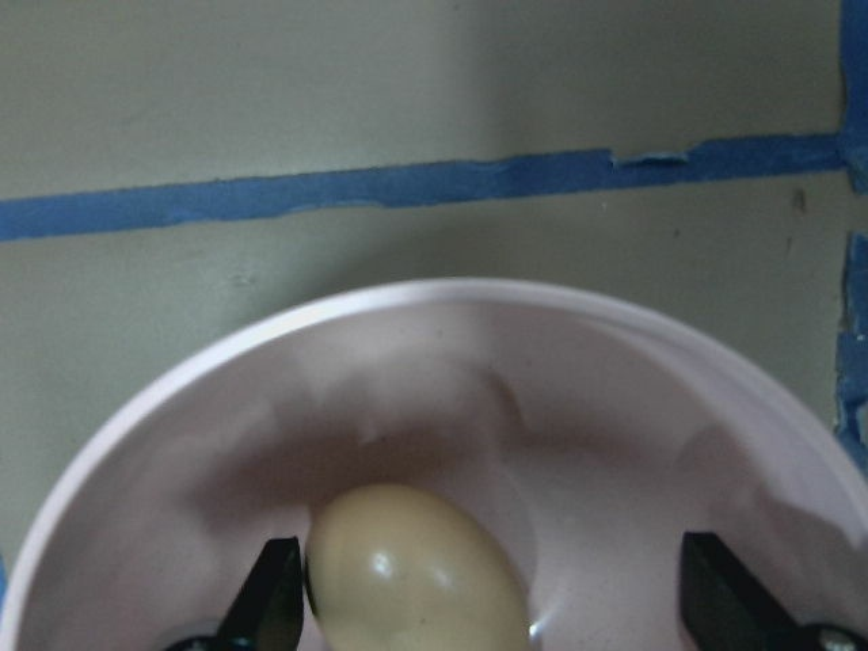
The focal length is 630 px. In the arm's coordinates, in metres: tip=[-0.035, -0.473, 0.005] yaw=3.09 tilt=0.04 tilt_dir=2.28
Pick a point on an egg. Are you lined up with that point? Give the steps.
Egg: at (408, 575)
Going straight down, the gripper lands at: (486, 553)
Error right in the image: about -0.018 m
Error up in the image: about 0.009 m, after correcting for the viewing angle (in raw pixels, the point is below the landing spot)
Image right, in the arm's axes = (cos(yaw), sin(yaw)) = (cos(3.09), sin(3.09)) = (-0.999, 0.052)
Image up, in the arm's axes = (-sin(yaw), cos(yaw)) = (-0.052, -0.999)
Move = error right * image right + error up * image up = -0.018 * (-0.999, 0.052) + 0.009 * (-0.052, -0.999) = (0.018, -0.010) m
Target = tip + move = (-0.035, -0.473) + (0.018, -0.010) = (-0.017, -0.483) m
Length of the move = sqrt(0.018^2 + (-0.010)^2) = 0.021 m
Lined up (within 0.02 m)? 0.021 >= 0.02, so no
